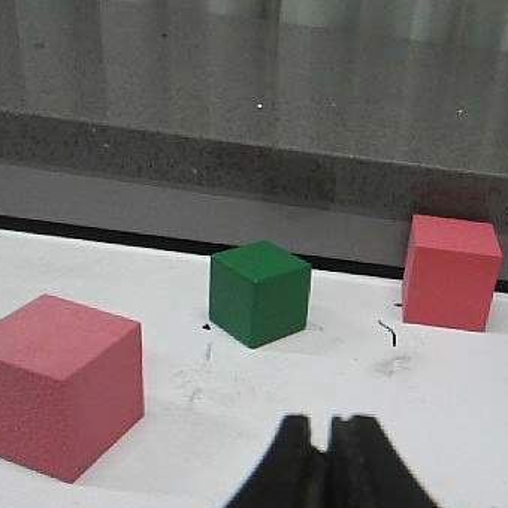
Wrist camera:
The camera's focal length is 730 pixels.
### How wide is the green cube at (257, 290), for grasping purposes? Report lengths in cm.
Approximately 6.6 centimetres

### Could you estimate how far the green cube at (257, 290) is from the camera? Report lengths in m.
Approximately 0.454 metres

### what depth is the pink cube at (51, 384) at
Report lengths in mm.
Approximately 326 millimetres

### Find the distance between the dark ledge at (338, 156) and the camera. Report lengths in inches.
Approximately 21.5 inches

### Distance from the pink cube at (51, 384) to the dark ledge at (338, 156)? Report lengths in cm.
Approximately 29.2 centimetres

